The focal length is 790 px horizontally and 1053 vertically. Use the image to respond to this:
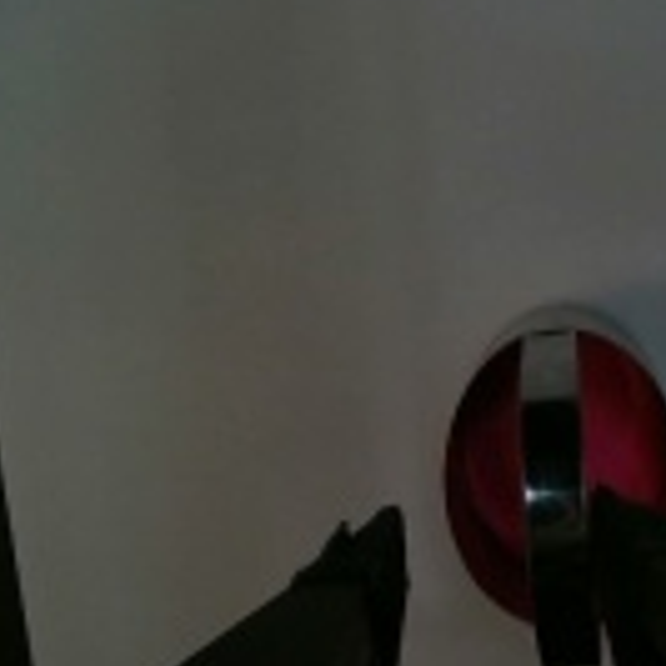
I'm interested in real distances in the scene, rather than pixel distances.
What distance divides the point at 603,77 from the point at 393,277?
66mm

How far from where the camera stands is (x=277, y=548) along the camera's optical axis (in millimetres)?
233

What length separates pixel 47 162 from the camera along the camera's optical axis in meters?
0.241

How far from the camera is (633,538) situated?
114mm

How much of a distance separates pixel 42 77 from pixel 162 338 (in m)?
0.062

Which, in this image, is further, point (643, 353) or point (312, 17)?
point (312, 17)

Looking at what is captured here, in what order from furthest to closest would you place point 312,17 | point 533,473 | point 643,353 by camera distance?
point 312,17, point 643,353, point 533,473

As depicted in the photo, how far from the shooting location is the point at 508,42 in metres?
0.201

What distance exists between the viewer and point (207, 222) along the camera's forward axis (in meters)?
0.229

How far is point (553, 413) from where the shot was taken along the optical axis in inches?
6.01

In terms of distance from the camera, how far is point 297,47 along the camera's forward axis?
8.55 inches

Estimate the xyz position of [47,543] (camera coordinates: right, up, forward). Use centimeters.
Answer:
(-8.7, -4.9, 25.3)

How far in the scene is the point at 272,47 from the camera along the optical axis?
0.219 metres

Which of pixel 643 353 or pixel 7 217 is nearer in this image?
pixel 643 353

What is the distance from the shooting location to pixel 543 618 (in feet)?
0.494

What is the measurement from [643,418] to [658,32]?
0.071 metres

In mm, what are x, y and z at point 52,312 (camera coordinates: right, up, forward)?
(-81, 3, 245)

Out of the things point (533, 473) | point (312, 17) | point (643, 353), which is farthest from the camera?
point (312, 17)

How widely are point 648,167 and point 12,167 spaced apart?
0.580 ft

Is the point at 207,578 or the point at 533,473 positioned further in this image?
the point at 207,578

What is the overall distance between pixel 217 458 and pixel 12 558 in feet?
0.247

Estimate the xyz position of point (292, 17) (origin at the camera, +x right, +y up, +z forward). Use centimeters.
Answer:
(-1.0, 6.1, 21.7)

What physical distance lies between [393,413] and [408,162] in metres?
0.051
